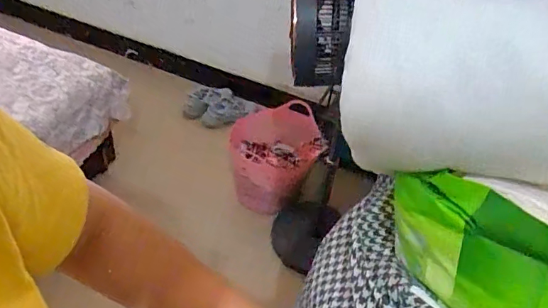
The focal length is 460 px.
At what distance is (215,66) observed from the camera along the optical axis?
2.217m

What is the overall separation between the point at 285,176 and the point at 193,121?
24.09 inches

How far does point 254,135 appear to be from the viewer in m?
1.918

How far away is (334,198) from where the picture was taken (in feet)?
5.581

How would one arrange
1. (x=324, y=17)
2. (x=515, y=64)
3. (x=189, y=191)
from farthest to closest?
(x=189, y=191), (x=324, y=17), (x=515, y=64)

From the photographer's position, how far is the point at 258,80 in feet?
7.014

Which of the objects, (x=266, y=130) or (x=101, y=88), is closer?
(x=101, y=88)

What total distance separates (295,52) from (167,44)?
4.235 ft

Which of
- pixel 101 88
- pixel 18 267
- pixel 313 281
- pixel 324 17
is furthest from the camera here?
pixel 101 88

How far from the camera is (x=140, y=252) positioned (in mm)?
442

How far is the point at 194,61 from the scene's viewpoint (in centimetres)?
221.5

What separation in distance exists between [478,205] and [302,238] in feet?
3.847

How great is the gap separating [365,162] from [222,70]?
162.2cm

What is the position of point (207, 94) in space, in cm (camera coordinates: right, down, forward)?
(-30.5, -27.2, 210.6)

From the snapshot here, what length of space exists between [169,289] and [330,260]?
1.456 feet

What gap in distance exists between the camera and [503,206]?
53.9 cm

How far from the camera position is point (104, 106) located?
1.489m

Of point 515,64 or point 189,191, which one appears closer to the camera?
point 515,64

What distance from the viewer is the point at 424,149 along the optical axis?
2.166ft

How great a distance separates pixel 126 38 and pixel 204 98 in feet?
1.842

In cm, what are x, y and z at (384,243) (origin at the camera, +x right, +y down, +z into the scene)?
(19.0, 15.4, 79.1)

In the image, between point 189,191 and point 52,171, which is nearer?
point 52,171

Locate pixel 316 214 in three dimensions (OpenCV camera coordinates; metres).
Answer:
(0.160, 0.227, 1.714)
